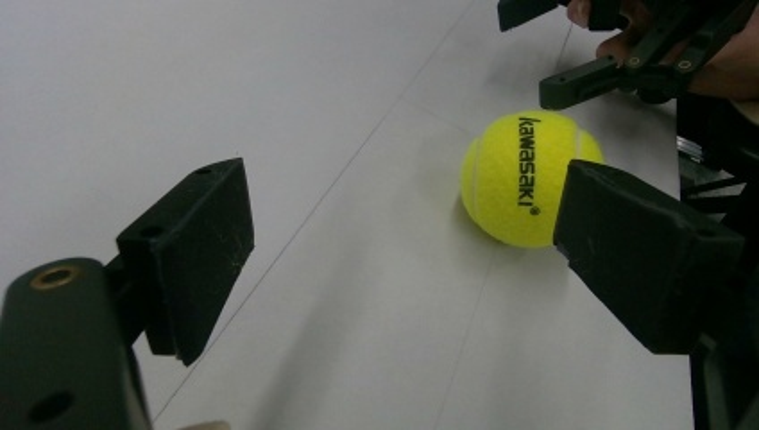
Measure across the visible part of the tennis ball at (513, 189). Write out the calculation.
Real span ≈ 6.1 cm
Edge pixels: (488, 231), (559, 115)
Span in pixels = √((559 − 488)² + (231 − 115)²) = 136 px
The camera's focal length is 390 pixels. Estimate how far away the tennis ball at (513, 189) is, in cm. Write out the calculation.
Depth = focal length × real span ÷ span in pixels = 390 × 6.1 ÷ 136 = 17.5 cm
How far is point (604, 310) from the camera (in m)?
0.20
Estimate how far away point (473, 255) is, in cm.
20.2
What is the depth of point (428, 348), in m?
0.17
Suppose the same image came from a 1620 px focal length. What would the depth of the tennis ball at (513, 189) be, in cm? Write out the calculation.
Depth = focal length × real span ÷ span in pixels = 1620 × 6.1 ÷ 136 = 72.7 cm
